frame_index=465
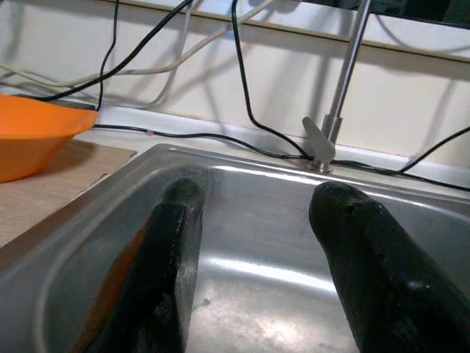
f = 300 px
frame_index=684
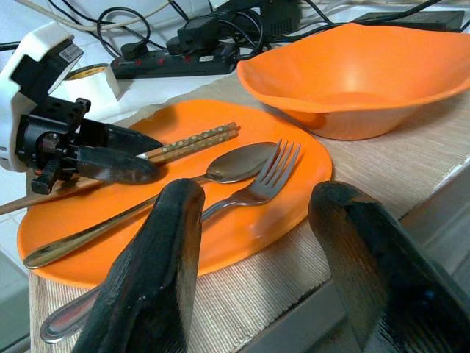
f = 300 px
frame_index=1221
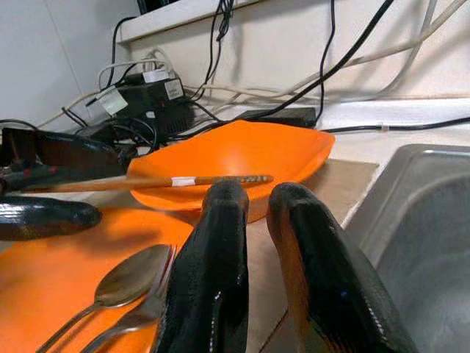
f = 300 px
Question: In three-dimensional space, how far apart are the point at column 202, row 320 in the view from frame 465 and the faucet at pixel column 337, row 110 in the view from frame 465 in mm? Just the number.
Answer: 345

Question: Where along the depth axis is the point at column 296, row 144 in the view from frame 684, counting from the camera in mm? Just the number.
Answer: 233

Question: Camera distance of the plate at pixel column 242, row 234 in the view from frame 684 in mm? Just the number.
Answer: 168

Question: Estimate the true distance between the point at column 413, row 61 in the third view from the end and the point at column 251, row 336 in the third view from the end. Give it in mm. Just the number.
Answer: 466

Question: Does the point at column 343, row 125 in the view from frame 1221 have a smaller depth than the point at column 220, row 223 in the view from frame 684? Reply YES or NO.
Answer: NO

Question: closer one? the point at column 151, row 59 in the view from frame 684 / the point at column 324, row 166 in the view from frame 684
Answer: point at column 324, row 166 in the view from frame 684

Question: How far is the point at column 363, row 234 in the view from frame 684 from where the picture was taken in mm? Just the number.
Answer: 69

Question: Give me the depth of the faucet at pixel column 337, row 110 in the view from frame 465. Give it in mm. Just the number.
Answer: 431

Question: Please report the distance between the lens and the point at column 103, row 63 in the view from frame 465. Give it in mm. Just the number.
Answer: 477

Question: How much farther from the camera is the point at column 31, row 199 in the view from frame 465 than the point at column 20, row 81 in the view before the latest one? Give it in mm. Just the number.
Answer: 46

